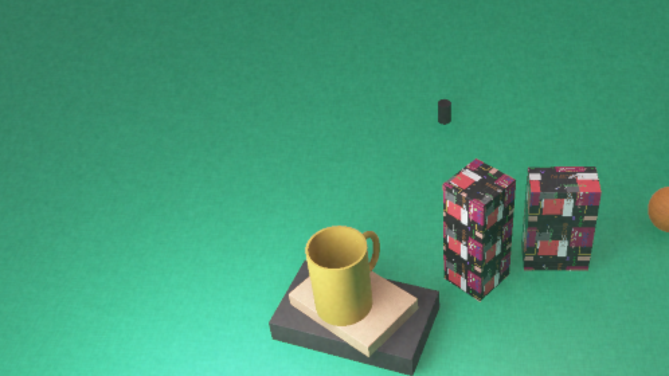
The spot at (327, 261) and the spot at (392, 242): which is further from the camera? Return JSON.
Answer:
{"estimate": "spot at (392, 242)"}
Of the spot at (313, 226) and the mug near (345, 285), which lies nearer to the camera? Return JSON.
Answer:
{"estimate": "mug near (345, 285)"}
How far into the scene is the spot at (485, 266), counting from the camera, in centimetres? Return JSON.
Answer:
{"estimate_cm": 114.8}
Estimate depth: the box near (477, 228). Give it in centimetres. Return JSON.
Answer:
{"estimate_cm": 109.6}
